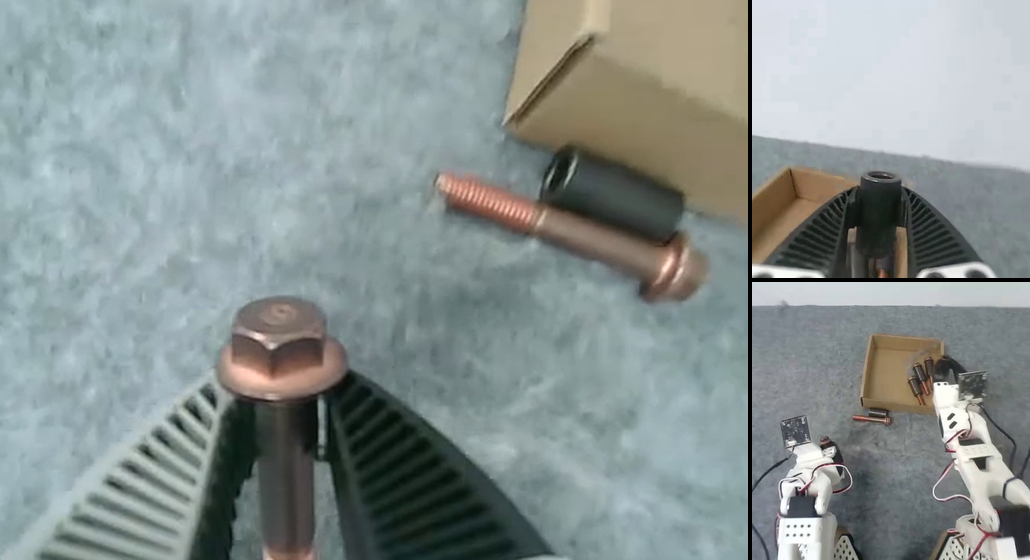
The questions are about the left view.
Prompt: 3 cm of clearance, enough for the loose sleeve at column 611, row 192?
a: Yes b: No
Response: a

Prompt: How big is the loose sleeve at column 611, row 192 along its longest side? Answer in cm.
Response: 4 cm

